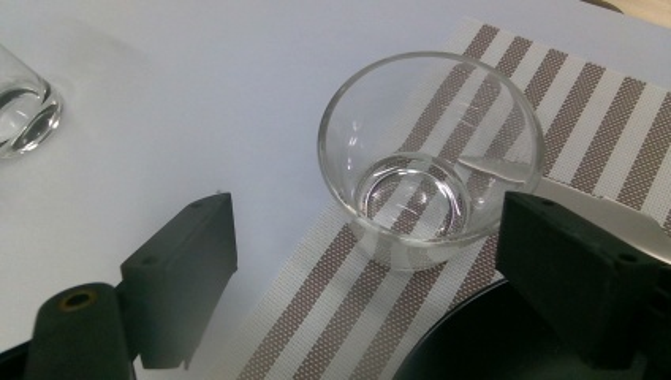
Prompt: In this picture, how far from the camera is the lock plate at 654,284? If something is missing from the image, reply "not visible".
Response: not visible

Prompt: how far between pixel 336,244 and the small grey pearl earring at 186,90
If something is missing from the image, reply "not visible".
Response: not visible

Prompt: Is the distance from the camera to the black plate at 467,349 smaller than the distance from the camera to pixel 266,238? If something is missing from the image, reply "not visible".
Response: yes

